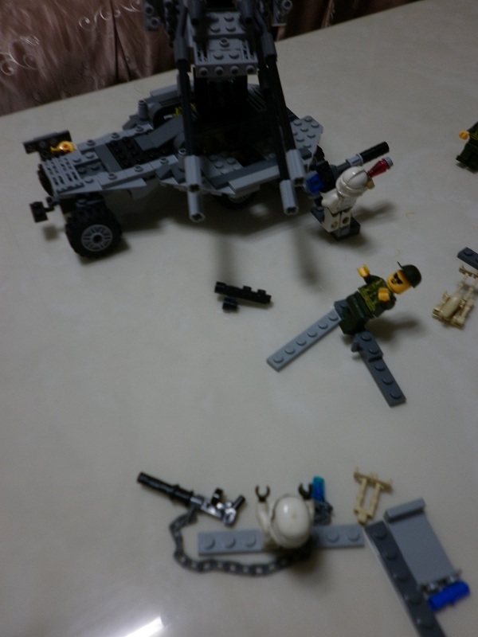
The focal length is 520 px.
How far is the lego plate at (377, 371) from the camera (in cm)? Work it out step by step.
Edges: (355, 334), (403, 403)
Physical size: about 4.1 cm
Size in pixels = sqrt((403 - 355)^2 + (403 - 334)^2) = 84 px
Distance from the camera = focal length * physical size / size in pixels = 520 * 4.1 / 84 = 25.4 cm
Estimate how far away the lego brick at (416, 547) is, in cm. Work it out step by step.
Edges: (401, 504), (438, 583)
Physical size: about 3.3 cm
Size in pixels = sqrt((438 - 401)^2 + (583 - 504)^2) = 87 px
Distance from the camera = focal length * physical size / size in pixels = 520 * 3.3 / 87 = 19.7 cm
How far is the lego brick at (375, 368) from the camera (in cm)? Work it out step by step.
Edges: (356, 334), (403, 403)
Physical size: about 4.1 cm
Size in pixels = sqrt((403 - 356)^2 + (403 - 334)^2) = 83 px
Distance from the camera = focal length * physical size / size in pixels = 520 * 4.1 / 83 = 25.7 cm
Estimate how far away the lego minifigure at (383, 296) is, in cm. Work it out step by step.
Edges: (338, 324), (416, 267)
Physical size: about 4.8 cm
Size in pixels = sqrt((416 - 338)^2 + (324 - 267)^2) = 97 px
Distance from the camera = focal length * physical size / size in pixels = 520 * 4.8 / 97 = 25.7 cm
